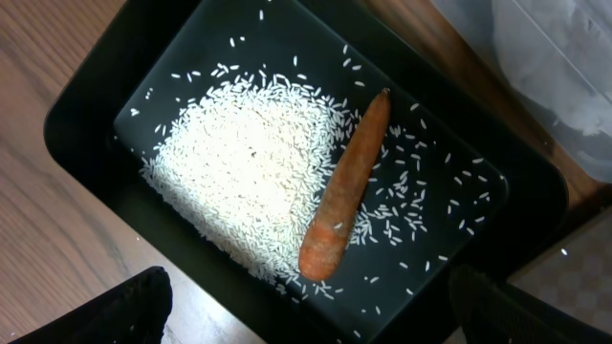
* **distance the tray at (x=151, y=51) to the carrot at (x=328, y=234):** 174 millimeters.
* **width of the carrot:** 23 millimeters.
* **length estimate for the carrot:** 130 millimeters.
